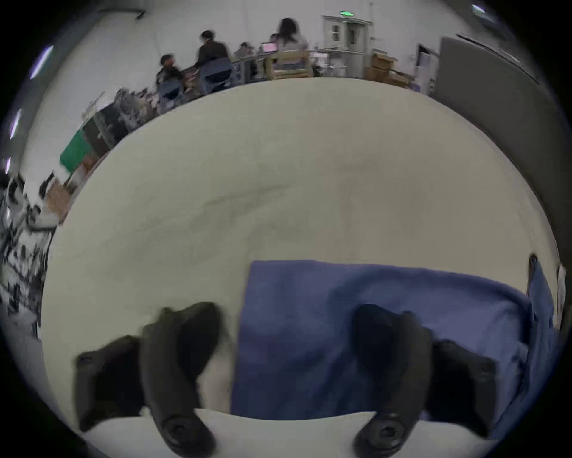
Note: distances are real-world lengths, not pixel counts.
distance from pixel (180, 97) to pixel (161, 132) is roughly 2625 mm
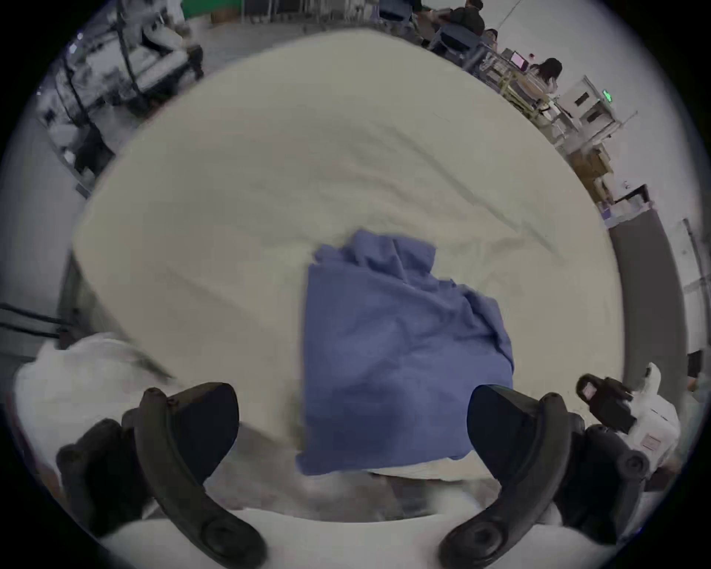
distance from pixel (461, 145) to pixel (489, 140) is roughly 160 mm
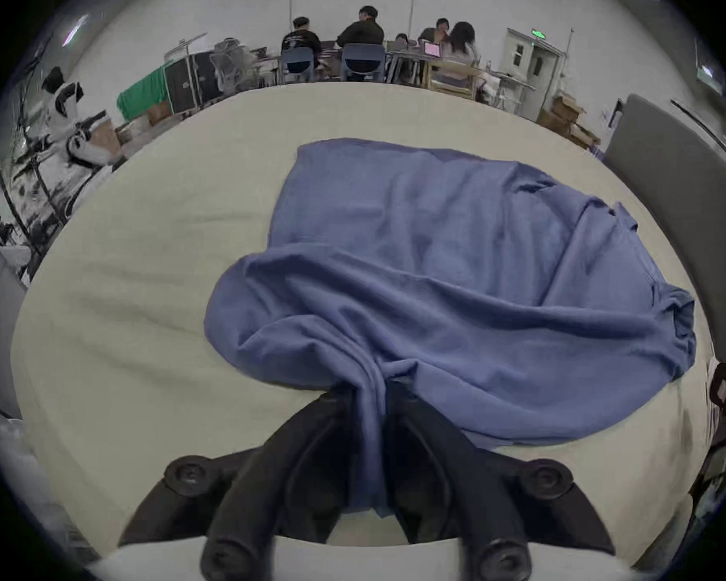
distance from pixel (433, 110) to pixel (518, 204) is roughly 466 mm
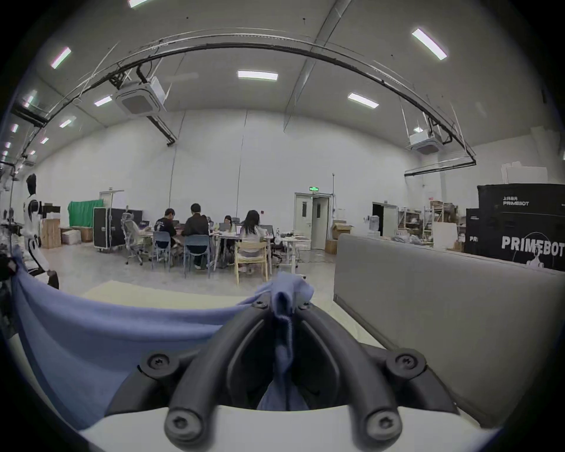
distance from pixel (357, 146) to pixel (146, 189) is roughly 9039 mm
